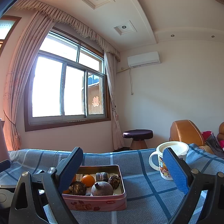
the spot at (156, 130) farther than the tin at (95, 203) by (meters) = 2.1
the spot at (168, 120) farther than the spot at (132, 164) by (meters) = 1.8
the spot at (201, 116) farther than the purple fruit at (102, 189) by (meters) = 1.5
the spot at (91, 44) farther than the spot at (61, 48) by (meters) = 0.5
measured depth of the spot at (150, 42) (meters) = 2.2
